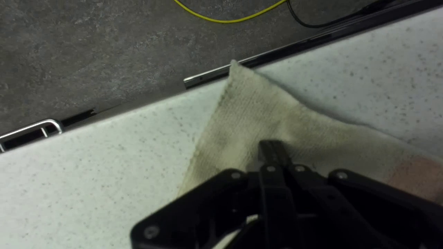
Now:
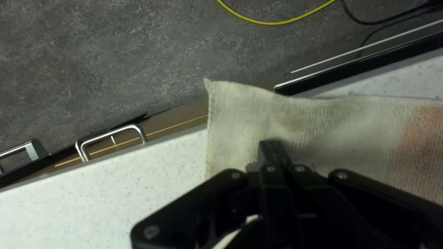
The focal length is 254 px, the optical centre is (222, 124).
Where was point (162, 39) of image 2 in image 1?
[111, 31]
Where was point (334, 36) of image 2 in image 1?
[282, 37]
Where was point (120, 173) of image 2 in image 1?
[11, 167]
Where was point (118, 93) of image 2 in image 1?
[63, 87]
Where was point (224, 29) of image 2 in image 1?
[176, 24]
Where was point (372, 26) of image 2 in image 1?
[315, 29]
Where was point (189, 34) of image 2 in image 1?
[140, 28]
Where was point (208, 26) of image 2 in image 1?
[160, 20]
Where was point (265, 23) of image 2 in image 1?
[217, 20]
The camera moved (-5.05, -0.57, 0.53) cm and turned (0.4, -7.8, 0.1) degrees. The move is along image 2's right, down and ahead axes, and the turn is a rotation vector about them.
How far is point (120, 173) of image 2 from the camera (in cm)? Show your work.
In image 1: (11, 167)
Lens distortion: small
With the camera's turn undone = (11, 167) rotated by (-0.4, 7.8, -0.1) degrees = (64, 165)
Parallax in x = 64 - 120 = -56 px
Pixels from centre = 64 - 222 = -158 px
Depth = (focal length * move right - pixels from centre * move ahead) / parallax = (254 * (-5.05) - (-158) * 0.53) / (-56) = (-1282.7 - (-83.74)) / (-56) = -1198.96 / (-56) = 21.4 cm
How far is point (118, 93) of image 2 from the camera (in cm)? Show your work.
In image 1: (63, 87)
Lens distortion: small
With the camera's turn undone = (63, 87) rotated by (-0.4, 7.8, -0.1) degrees = (108, 92)
Parallax in x = 108 - 118 = -10 px
Pixels from centre = 108 - 222 = -114 px
Depth = (focal length * move right - pixels from centre * move ahead) / parallax = (254 * (-5.05) - (-114) * 0.53) / (-10) = (-1282.7 - (-60.42)) / (-10) = -1222.28 / (-10) = 122.2 cm
